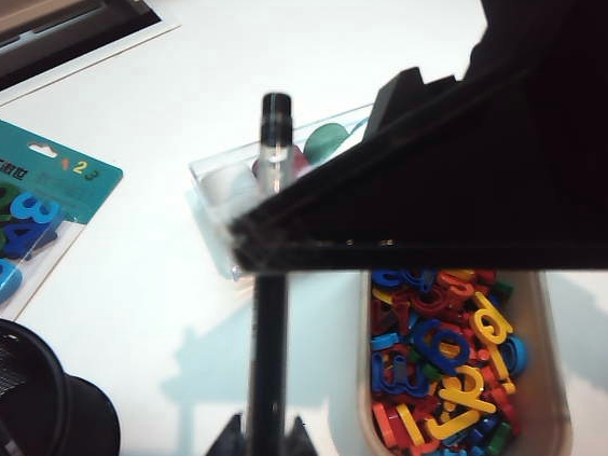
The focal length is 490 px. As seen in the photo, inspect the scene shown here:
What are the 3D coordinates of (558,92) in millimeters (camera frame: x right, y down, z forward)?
(50, -27, 96)

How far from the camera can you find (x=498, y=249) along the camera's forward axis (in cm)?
9.3

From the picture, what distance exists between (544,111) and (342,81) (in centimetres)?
35.1

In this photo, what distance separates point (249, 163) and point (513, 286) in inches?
7.54

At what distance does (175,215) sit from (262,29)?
0.209 meters

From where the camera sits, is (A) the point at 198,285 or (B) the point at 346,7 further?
(B) the point at 346,7

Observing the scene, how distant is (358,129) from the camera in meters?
0.362

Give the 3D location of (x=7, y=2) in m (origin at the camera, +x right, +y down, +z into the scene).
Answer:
(-0.262, -0.199, 0.441)

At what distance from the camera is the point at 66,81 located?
1.353 ft

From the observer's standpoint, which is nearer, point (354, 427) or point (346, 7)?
point (354, 427)

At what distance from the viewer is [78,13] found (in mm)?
454

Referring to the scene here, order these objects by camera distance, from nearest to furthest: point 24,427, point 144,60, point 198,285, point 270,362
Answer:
1. point 270,362
2. point 24,427
3. point 198,285
4. point 144,60

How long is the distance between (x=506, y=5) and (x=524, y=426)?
24.8cm

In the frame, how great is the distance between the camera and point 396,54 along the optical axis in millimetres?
454

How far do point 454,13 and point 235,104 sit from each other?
0.796 feet

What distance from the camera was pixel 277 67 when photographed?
0.436 meters

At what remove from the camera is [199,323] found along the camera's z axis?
317 millimetres

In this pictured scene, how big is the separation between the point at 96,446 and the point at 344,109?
0.304 meters

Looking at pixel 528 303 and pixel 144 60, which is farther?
pixel 144 60

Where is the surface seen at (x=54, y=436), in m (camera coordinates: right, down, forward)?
(-0.098, 0.082, 0.192)

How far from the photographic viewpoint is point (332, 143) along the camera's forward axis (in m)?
0.350

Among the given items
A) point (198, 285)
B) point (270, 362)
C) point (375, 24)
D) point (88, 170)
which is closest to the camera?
point (270, 362)

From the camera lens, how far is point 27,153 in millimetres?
372
